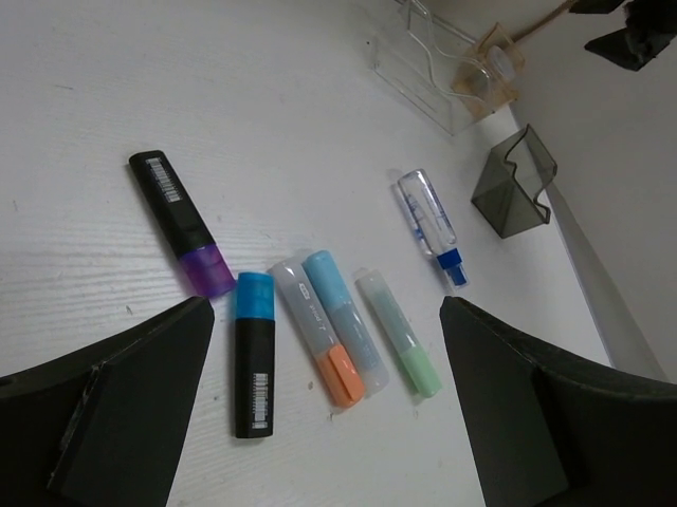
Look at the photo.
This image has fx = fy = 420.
From the viewpoint, the spot at pixel <172, 165> is farther than the spot at pixel <154, 394> by approximately 7.2 inches.
From the viewpoint, the spot at pixel <599, 346> is farther than the spot at pixel <178, 296> by approximately 15.2 inches.
From the viewpoint, the spot at pixel <302, 92> is farther than the blue cap located at <255, 296> by approximately 5.0 inches.
From the viewpoint, the spot at pixel <505, 66> is farther than the spot at pixel <614, 397> by approximately 23.1 inches.
